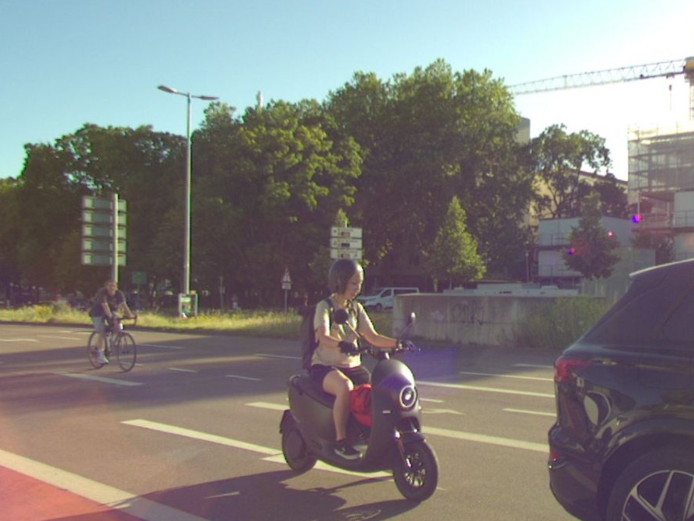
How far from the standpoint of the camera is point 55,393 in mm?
12222

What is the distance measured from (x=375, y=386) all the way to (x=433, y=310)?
39.6ft

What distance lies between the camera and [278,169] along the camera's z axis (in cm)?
6587

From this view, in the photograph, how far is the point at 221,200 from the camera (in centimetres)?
6626

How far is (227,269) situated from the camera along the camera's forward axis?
7122 centimetres

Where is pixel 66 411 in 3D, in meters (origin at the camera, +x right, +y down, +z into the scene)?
(-3.39, 1.83, 10.35)

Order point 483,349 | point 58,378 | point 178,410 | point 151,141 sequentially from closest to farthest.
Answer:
point 178,410 → point 58,378 → point 483,349 → point 151,141

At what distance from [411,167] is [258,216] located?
48.2 feet

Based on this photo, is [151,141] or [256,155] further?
[151,141]

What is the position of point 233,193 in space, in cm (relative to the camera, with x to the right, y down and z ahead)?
(-962, -572, 7123)

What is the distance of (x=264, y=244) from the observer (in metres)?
71.8

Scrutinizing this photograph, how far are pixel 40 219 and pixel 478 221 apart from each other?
44.6 metres

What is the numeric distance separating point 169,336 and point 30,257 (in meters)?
62.7

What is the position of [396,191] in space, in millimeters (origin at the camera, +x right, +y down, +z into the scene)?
(4962, -6428, 75076)

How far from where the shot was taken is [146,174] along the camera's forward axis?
8106 centimetres

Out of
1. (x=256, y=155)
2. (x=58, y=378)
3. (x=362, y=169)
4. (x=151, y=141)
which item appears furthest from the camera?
(x=151, y=141)

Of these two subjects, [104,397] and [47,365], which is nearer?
[104,397]

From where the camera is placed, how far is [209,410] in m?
9.90

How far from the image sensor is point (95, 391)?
12.3 m

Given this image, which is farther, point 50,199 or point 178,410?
point 50,199

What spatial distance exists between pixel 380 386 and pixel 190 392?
639 centimetres

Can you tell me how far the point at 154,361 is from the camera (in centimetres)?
1716

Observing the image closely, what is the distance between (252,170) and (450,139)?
23802mm
